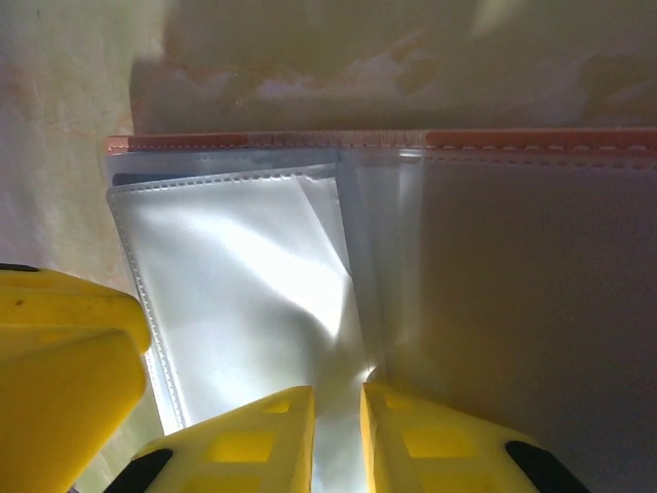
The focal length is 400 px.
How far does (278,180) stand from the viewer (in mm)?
87

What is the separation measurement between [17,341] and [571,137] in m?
0.096

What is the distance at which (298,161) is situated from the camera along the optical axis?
0.084m

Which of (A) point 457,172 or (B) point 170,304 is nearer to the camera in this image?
(A) point 457,172

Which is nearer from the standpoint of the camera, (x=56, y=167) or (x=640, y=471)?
(x=640, y=471)

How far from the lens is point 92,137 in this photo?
137 mm

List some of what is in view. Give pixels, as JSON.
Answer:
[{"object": "clear sleeve", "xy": [247, 298]}]

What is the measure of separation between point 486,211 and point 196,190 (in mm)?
69

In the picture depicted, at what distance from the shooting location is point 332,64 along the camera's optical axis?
7.8 centimetres

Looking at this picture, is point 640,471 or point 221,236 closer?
point 640,471

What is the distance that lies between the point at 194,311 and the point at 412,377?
0.223ft

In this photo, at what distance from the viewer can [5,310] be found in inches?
3.63

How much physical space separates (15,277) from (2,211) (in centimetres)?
14.6

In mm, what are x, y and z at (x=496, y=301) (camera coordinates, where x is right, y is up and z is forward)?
(29, -10, 71)

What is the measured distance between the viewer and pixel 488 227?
0.068m

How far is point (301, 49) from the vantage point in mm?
81

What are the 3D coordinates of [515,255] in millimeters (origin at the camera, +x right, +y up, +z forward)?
(31, -1, 67)

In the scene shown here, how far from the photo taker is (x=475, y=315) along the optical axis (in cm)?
7.4
